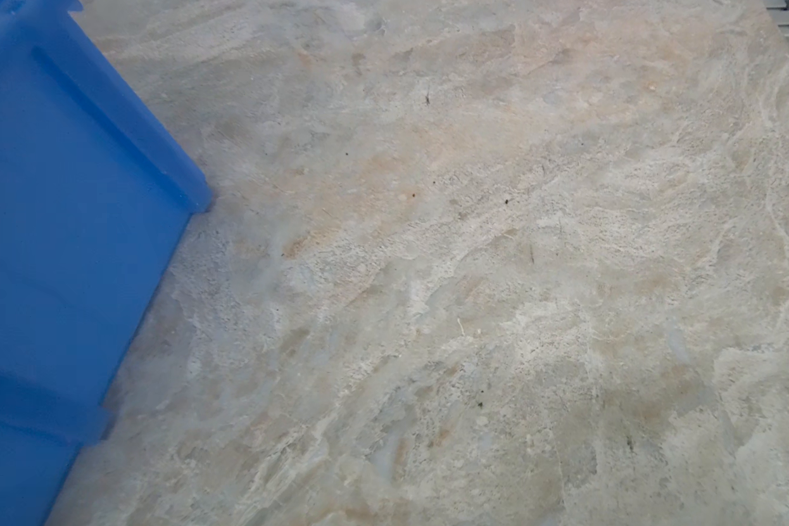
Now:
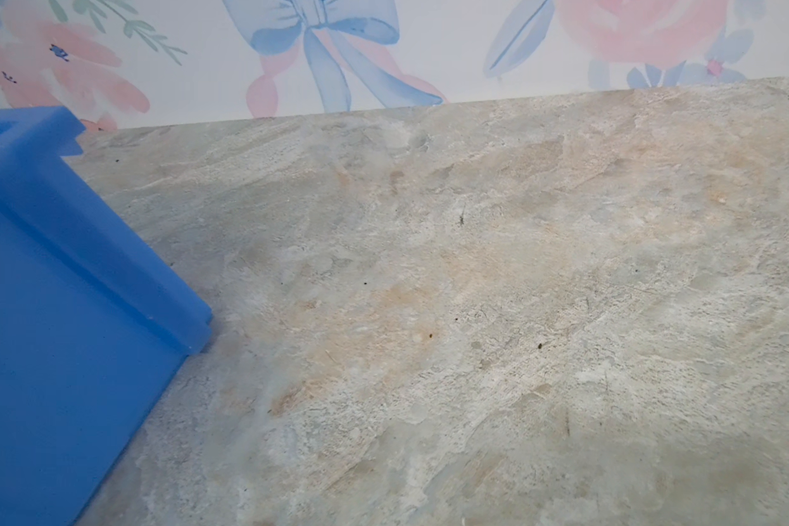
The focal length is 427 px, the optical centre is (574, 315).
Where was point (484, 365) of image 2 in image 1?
[462, 217]
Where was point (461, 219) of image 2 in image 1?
[427, 99]
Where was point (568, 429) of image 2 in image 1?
[532, 259]
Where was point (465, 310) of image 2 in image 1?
[440, 175]
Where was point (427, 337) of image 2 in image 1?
[411, 196]
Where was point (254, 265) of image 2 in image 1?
[234, 138]
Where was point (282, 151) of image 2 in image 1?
[231, 29]
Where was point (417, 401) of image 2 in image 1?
[410, 243]
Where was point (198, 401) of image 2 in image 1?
[214, 249]
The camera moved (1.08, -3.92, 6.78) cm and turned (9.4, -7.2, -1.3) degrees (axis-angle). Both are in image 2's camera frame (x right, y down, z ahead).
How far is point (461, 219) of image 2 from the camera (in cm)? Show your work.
In image 1: (427, 99)
Lens distortion: small, but non-square pixels can throw off triangulation
Estimated depth ≈ 29.4 cm
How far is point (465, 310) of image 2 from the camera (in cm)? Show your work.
In image 1: (440, 175)
Lens distortion: small, but non-square pixels can throw off triangulation
Estimated depth ≈ 24.6 cm
